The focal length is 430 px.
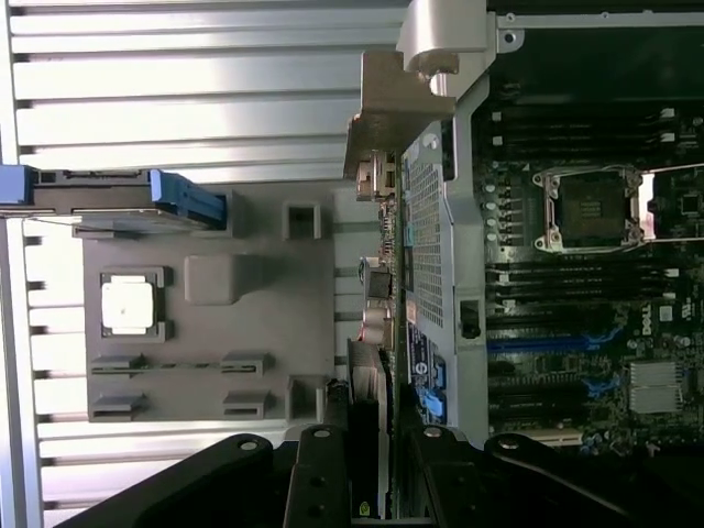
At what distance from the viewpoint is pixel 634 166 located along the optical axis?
37.3 cm

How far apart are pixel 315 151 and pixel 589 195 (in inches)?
9.58

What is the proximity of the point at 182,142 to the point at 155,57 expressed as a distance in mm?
78

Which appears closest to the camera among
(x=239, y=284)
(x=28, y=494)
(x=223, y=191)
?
(x=239, y=284)

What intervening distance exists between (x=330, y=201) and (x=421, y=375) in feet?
0.567

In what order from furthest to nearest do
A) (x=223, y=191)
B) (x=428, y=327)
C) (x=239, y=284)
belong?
(x=223, y=191), (x=428, y=327), (x=239, y=284)

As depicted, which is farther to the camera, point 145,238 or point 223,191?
point 145,238

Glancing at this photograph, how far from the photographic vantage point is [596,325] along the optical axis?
37.9 cm

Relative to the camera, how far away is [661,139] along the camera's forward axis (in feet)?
1.191

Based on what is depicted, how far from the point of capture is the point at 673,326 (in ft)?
1.255

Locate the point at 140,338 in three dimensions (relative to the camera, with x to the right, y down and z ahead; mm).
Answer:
(-181, 59, 370)

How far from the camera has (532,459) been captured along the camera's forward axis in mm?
94

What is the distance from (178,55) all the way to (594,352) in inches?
17.86

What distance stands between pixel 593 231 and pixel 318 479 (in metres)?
0.371

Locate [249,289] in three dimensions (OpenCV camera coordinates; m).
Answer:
(-0.075, 0.015, 0.320)

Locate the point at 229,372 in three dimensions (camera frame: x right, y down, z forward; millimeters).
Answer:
(-103, 87, 364)

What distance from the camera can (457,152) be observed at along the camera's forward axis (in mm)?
238

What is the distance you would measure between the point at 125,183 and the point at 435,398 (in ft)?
0.702

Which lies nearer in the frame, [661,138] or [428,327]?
[428,327]

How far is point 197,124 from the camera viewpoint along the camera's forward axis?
1.263 ft

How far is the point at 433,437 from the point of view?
0.343 ft

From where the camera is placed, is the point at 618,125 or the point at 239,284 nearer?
the point at 239,284

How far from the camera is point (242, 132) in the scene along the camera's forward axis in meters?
0.386
